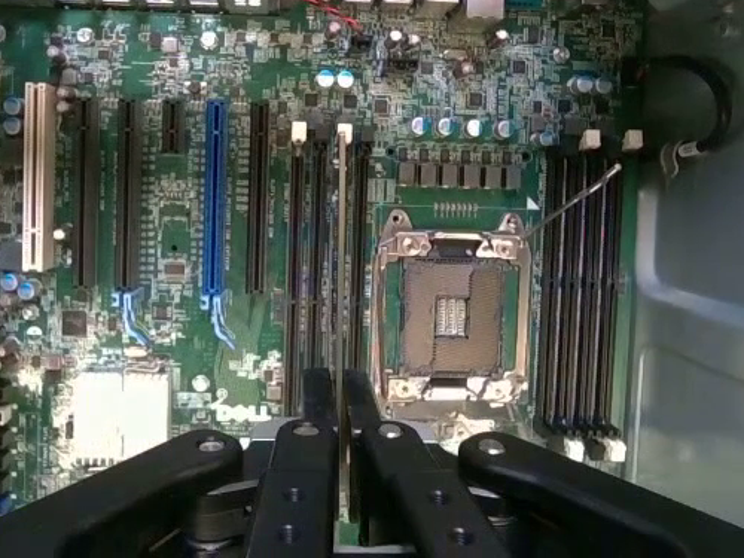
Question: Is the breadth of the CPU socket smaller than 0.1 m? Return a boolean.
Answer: true

